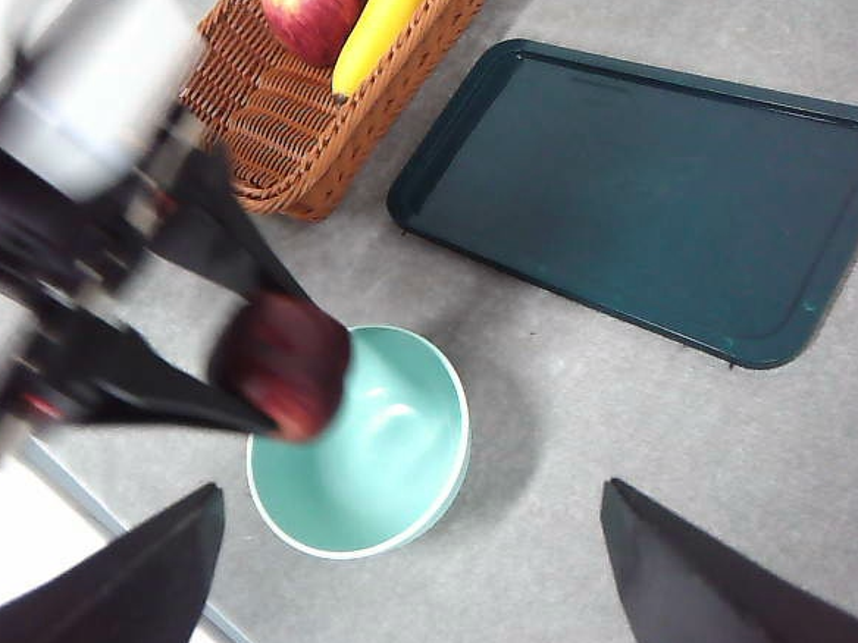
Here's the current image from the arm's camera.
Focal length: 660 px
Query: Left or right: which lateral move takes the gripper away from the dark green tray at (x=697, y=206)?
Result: left
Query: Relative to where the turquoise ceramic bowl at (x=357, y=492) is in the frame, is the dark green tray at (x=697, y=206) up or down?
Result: up
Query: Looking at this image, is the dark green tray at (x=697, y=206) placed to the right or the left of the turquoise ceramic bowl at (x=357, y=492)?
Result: right
